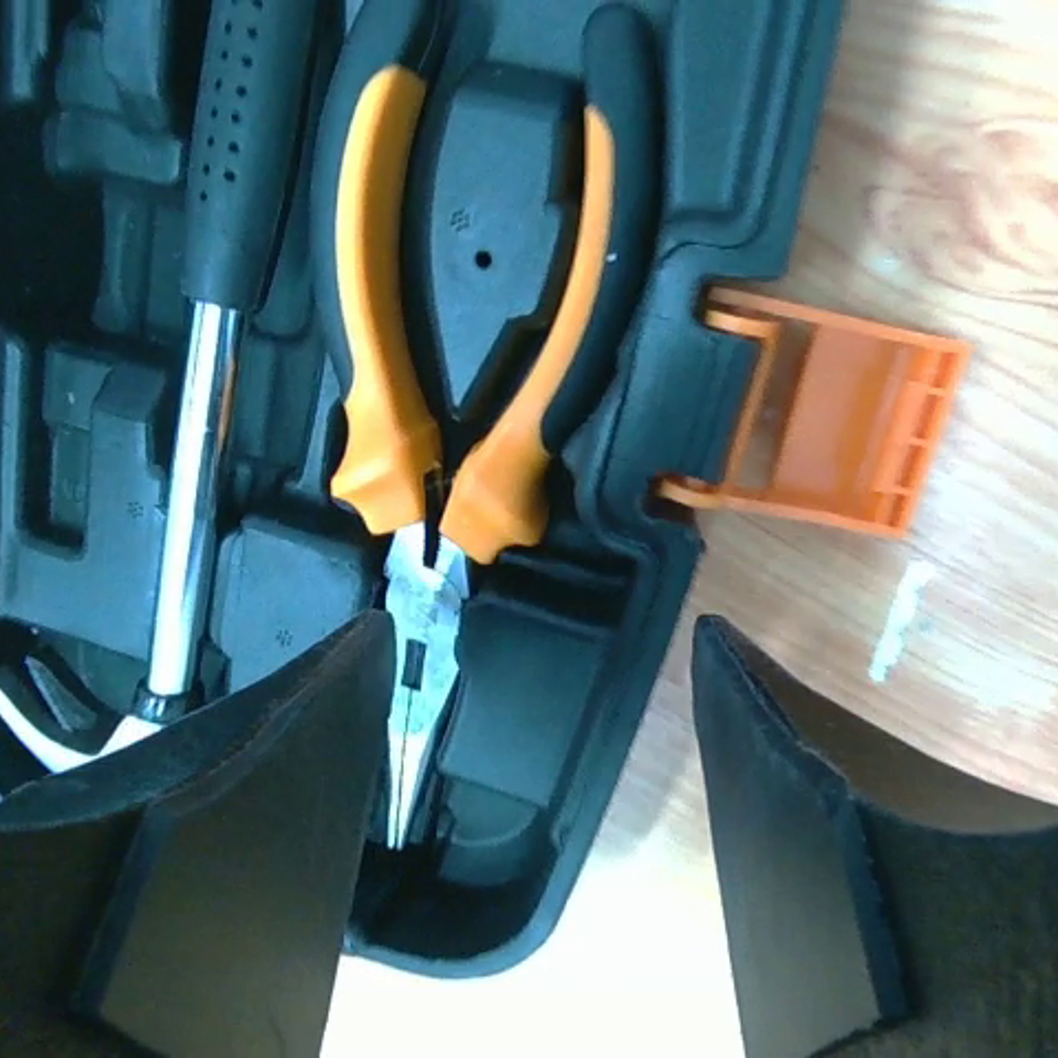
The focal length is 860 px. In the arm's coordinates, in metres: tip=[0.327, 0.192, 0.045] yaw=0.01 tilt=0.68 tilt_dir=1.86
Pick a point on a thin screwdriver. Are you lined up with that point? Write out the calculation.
Thin screwdriver: at (258, 38)
Going straight down, the gripper lands at: (547, 627)
Gap right in the picture ≈ -0.046 m
Gap up in the picture ≈ 0.097 m
Picture right, in the arm's axes = (cos(yaw), sin(yaw)) = (cos(0.01), sin(0.01)) = (1.000, 0.010)
Picture up, in the arm's axes = (-sin(yaw), cos(yaw)) = (-0.010, 1.000)
Move = gap right × picture right + gap up × picture up = -0.046 × (1.000, 0.010) + 0.097 × (-0.010, 1.000) = (-0.047, 0.097) m
New position = tip + move = (0.327, 0.192) + (-0.047, 0.097) = (0.280, 0.289) m
Distance to move = √((-0.047)² + 0.097²) = 0.108 m
Lined up (within 0.02 m)? 0.108 ≥ 0.02, so no
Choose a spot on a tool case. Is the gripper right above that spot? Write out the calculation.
Tool case: at (34, 115)
Going straight down, the gripper lands at: (547, 627)
Gap right in the picture ≈ -0.096 m
Gap up in the picture ≈ 0.090 m
Picture right, in the arm's axes = (cos(yaw), sin(yaw)) = (cos(0.01), sin(0.01)) = (1.000, 0.010)
Picture up, in the arm's axes = (-sin(yaw), cos(yaw)) = (-0.010, 1.000)
Move = gap right × picture right + gap up × picture up = -0.096 × (1.000, 0.010) + 0.090 × (-0.010, 1.000) = (-0.097, 0.089) m
New position = tip + move = (0.327, 0.192) + (-0.097, 0.089) = (0.230, 0.281) m
Distance to move = √((-0.097)² + 0.089²) = 0.132 m
Lined up (within 0.02 m)? 0.132 ≥ 0.02, so no
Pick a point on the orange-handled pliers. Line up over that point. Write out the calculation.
Orange-handled pliers: at (492, 512)
Going straight down, the gripper lands at: (547, 627)
Gap right in the picture ≈ -0.009 m
Gap up in the picture ≈ 0.020 m
Picture right, in the arm's axes = (cos(yaw), sin(yaw)) = (cos(0.01), sin(0.01)) = (1.000, 0.010)
Picture up, in the arm's axes = (-sin(yaw), cos(yaw)) = (-0.010, 1.000)
Move = gap right × picture right + gap up × picture up = -0.009 × (1.000, 0.010) + 0.020 × (-0.010, 1.000) = (-0.009, 0.020) m
New position = tip + move = (0.327, 0.192) + (-0.009, 0.020) = (0.318, 0.212) m
Distance to move = √((-0.009)² + 0.020²) = 0.022 m
Already lined up (within 0.02 m)? 0.022 ≥ 0.02, so no
